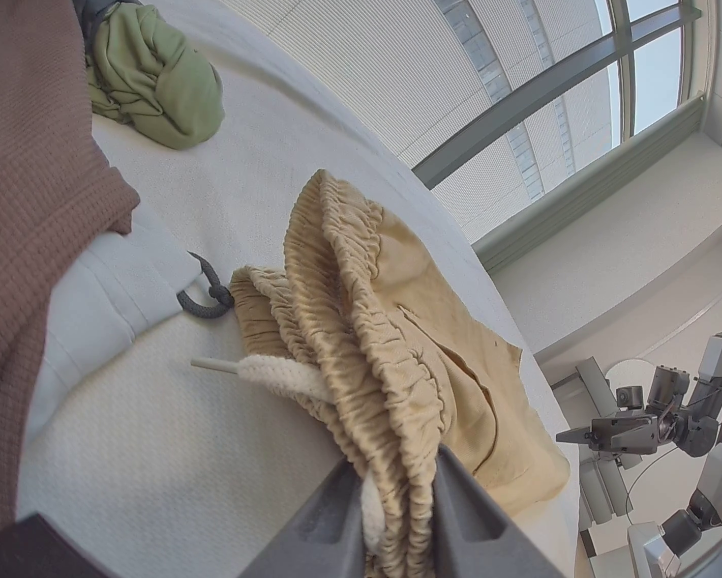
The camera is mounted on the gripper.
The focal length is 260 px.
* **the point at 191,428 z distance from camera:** 0.071 m
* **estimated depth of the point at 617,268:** 1.426 m
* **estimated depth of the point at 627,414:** 0.219 m
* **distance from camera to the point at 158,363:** 0.076 m
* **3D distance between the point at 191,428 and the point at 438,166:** 1.545 m
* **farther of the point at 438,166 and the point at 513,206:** the point at 513,206
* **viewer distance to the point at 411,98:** 1.106 m
